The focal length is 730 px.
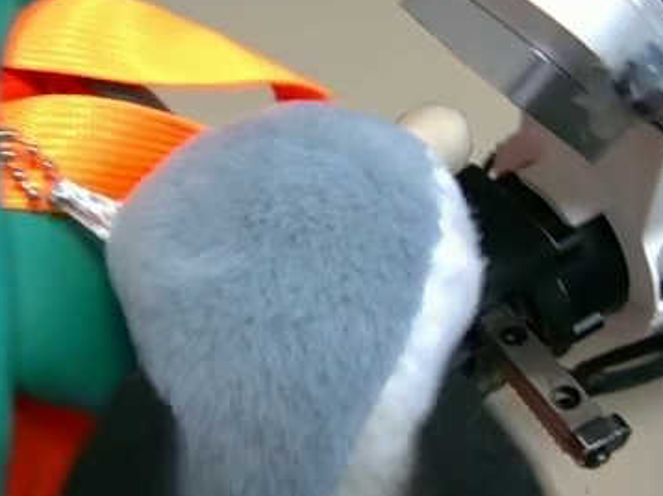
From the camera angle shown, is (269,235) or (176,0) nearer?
(269,235)

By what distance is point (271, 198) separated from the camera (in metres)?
0.099

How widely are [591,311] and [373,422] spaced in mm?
123

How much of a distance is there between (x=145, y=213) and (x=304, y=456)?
0.135ft

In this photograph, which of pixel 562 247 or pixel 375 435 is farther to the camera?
pixel 562 247

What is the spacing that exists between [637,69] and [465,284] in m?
0.066

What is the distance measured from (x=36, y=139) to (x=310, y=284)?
5.5 cm

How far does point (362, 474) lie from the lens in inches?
3.62

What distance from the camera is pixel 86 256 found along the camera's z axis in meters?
0.115

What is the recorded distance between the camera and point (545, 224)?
0.639 ft

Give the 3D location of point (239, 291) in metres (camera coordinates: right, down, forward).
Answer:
(-0.012, 0.006, 0.095)

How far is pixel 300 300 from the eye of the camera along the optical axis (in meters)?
0.094

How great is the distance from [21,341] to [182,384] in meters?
0.029

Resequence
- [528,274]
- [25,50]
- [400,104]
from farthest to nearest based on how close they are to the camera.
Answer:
1. [400,104]
2. [528,274]
3. [25,50]

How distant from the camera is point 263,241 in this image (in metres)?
0.097

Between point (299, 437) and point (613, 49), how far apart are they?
9.5 centimetres

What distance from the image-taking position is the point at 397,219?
0.101 meters

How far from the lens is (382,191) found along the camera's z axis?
0.102 metres

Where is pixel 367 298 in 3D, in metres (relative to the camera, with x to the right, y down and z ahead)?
(0.004, 0.007, 0.096)

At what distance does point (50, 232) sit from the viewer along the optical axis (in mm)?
112

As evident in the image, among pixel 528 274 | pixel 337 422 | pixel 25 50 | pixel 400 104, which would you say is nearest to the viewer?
pixel 337 422

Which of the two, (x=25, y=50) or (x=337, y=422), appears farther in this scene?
(x=25, y=50)

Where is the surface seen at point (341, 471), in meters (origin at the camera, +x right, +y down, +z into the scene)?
(0.001, 0.028, 0.092)
